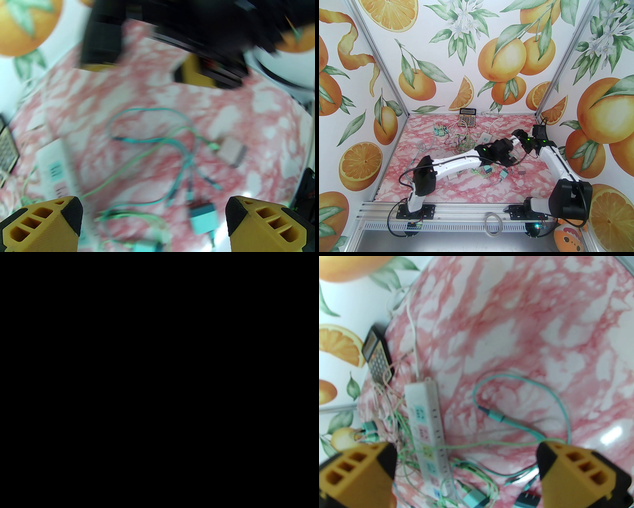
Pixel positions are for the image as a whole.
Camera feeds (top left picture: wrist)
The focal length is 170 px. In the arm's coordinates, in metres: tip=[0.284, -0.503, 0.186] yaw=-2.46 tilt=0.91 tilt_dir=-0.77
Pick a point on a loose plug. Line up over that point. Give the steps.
Loose plug: pixel (204, 219)
Going straight down, the gripper lands at: (161, 199)
Error right in the picture ≈ 0.066 m
Error up in the picture ≈ -0.037 m
Picture right, in the arm's axes = (cos(yaw), sin(yaw)) = (cos(-2.46), sin(-2.46)) = (-0.777, -0.630)
Picture up, in the arm's axes = (-sin(yaw), cos(yaw)) = (0.630, -0.777)
Move = error right × picture right + error up × picture up = 0.066 × (-0.777, -0.630) + (-0.037) × (0.630, -0.777) = (-0.075, -0.013) m
New position = tip + move = (0.284, -0.503) + (-0.075, -0.013) = (0.209, -0.516) m
Distance to move = √((-0.075)² + (-0.013)²) = 0.076 m
Lined up before the move (within 0.02 m)? 0.076 ≥ 0.02, so no
